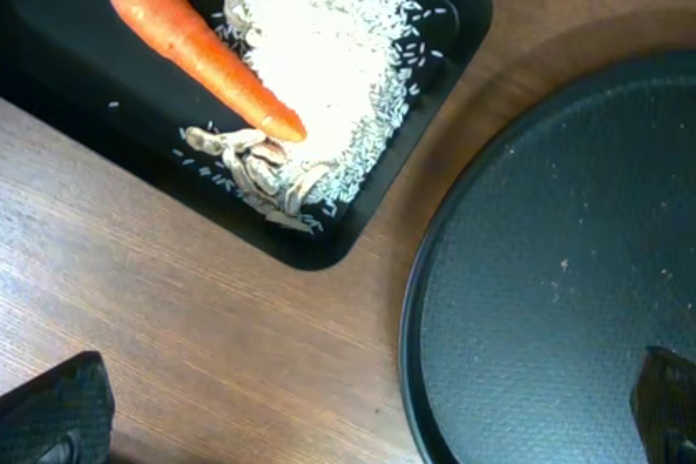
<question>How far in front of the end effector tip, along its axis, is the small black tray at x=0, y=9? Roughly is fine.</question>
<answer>25 cm</answer>
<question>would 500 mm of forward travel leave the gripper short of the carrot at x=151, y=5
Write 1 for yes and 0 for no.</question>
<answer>0</answer>
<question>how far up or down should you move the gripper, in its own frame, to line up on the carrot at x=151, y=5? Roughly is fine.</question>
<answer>3 cm up</answer>
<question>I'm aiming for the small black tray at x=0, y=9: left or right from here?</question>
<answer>left</answer>
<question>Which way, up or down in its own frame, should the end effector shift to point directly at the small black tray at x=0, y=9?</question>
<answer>up</answer>
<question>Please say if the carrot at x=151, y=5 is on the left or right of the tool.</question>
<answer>left</answer>
